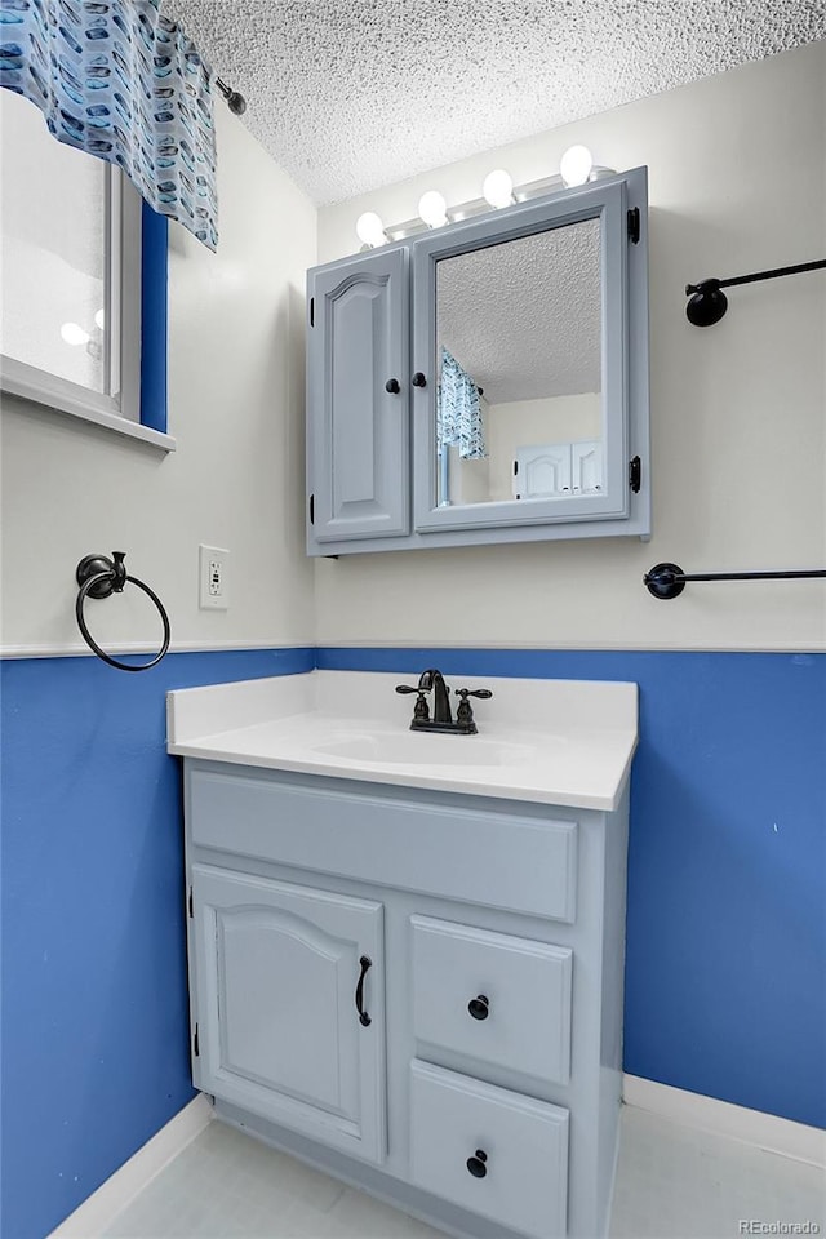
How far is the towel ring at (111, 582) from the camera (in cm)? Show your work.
Endpoints: (80, 560), (159, 664)
Actual size ≈ 22.6 cm
Apparent size = √((159 - 80)² + (664 - 560)²) = 131 px
Focal length ≈ 600 px
Depth = focal length × actual size / apparent size = 600 × 22.6 / 131 = 103.5 cm
